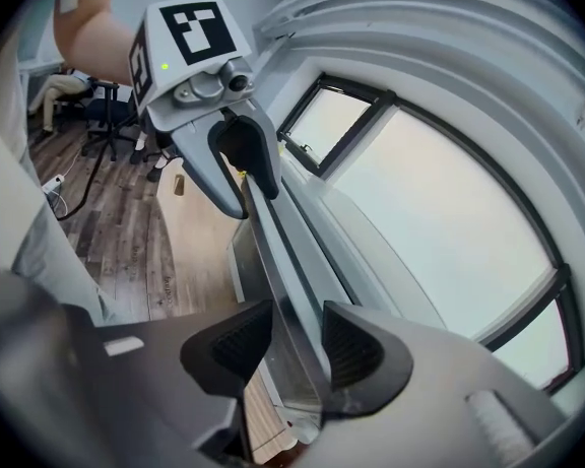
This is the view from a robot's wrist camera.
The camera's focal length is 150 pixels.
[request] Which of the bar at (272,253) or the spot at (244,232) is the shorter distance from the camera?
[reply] The bar at (272,253)
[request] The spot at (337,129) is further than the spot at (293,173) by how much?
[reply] 969 mm
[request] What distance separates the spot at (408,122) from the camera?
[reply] 780 mm
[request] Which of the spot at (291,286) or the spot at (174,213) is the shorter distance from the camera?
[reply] The spot at (291,286)
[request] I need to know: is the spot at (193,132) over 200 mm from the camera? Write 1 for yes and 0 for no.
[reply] 0
